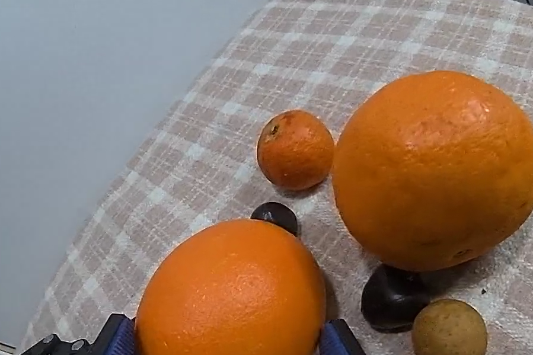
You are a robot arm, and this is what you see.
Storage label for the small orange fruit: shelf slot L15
1. Any idea how wide the mandarin @ x=294, y=147 is? Round it.
~0.04 m
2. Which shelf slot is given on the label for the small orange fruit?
The label gives shelf slot L15.
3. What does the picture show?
It shows orange citrus fruits and a few smaller dark and brown items on a checked cloth, with a gripper around one of the large fruits.
4. What's the depth of the large orange @ x=232, y=313 in this frame? Round it.
~0.10 m
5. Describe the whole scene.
Two large orange citrus fruits and a smaller orange one sit on a pale checked cloth, along with two shiny dark objects and a round tan-brown one. The gripper's fingers are at the bottom, on either side of one of the large fruits. A plain grey-blue area fills the upper left.
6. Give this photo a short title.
Oranges on a checked cloth
